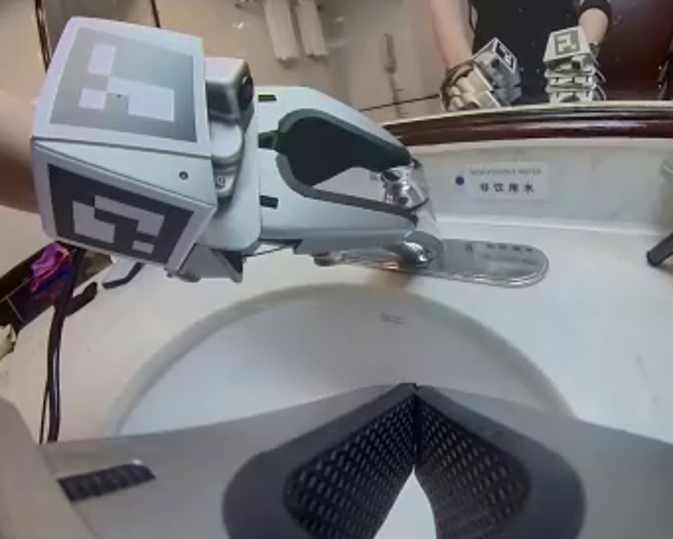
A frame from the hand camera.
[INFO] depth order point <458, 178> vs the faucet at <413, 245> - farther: point <458, 178>
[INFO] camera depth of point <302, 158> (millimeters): 202
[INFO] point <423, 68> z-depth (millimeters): 1508
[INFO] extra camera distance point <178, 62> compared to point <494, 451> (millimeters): 41
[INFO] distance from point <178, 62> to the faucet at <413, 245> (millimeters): 231
